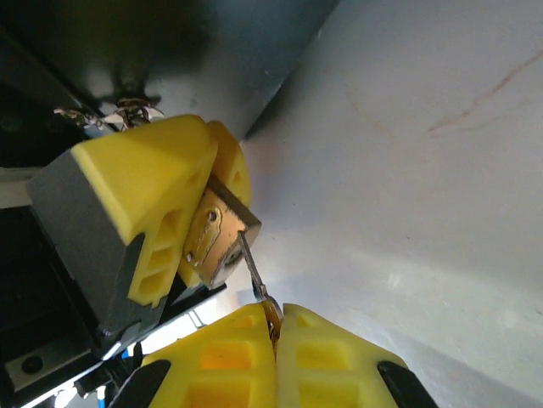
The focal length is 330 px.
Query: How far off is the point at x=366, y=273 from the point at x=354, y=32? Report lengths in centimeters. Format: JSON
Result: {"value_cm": 9.7}
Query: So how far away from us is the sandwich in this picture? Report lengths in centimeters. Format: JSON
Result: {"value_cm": null}
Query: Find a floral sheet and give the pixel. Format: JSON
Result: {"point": null}
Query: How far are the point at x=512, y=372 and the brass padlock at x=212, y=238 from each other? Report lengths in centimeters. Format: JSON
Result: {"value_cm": 9.2}
